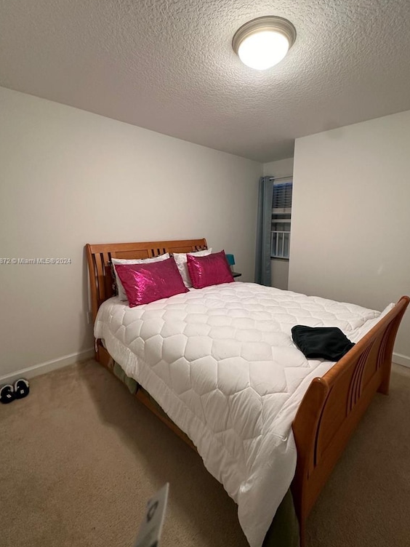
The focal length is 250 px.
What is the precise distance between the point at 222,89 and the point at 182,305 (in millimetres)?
1838

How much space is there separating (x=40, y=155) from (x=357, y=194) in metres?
3.18

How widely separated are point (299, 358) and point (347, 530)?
0.79m

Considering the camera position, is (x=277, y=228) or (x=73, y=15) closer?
(x=73, y=15)

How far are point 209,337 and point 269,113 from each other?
87.9 inches

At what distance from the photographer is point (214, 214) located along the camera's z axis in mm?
3703

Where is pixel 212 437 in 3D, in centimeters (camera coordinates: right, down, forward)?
(4, 80, 128)

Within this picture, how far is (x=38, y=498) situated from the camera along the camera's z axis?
1.39 metres

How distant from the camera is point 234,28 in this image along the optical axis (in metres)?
1.38

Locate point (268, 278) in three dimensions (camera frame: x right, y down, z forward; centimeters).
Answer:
(110, 8, 431)

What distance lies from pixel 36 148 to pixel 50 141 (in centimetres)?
14

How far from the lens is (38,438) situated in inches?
69.0

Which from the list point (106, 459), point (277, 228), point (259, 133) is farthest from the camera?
point (277, 228)

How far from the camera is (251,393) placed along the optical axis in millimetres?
1177

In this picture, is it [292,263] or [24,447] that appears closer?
[24,447]

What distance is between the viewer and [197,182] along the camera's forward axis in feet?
11.2

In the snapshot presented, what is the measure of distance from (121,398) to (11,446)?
71 cm

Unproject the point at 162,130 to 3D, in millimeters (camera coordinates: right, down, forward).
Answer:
(-494, -1679, 2861)

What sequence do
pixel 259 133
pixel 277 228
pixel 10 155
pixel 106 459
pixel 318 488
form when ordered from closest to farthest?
pixel 318 488 < pixel 106 459 < pixel 10 155 < pixel 259 133 < pixel 277 228

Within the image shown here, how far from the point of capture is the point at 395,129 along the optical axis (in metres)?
2.38

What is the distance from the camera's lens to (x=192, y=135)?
303 centimetres

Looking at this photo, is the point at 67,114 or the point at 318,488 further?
the point at 67,114

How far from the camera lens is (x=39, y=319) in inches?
93.8
